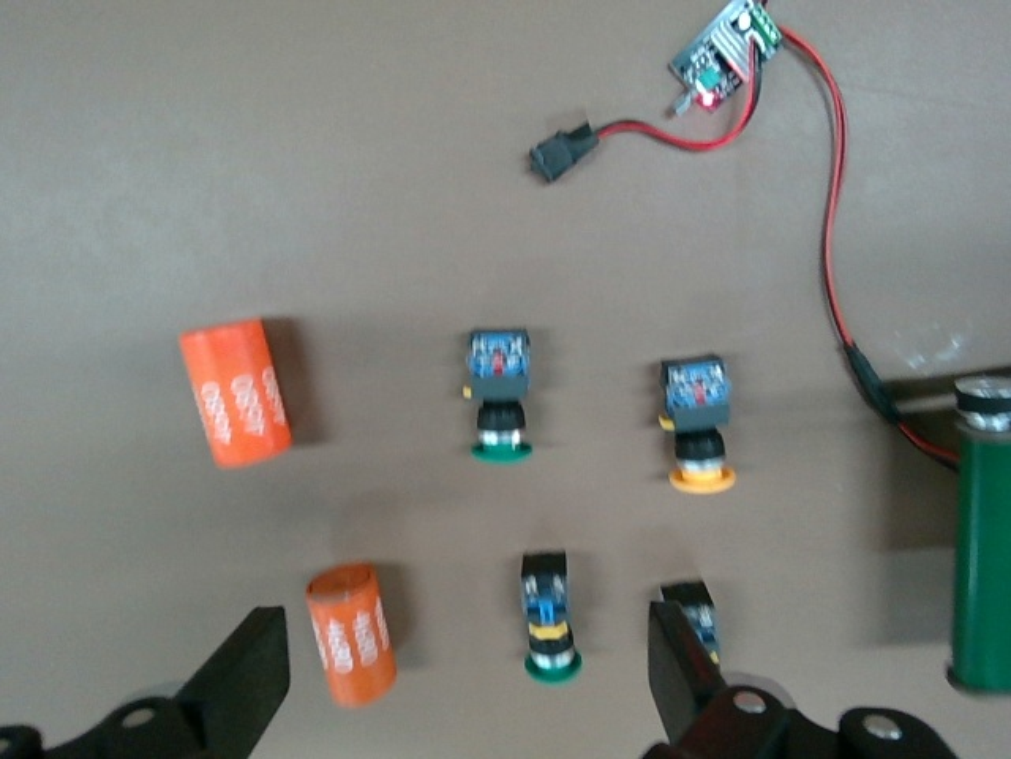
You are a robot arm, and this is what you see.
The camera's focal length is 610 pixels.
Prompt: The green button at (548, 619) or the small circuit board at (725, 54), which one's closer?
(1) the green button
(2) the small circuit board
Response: 2

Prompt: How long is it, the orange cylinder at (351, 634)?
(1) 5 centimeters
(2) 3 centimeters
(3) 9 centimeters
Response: 3

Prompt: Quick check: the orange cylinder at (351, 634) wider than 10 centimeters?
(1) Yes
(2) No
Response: 2

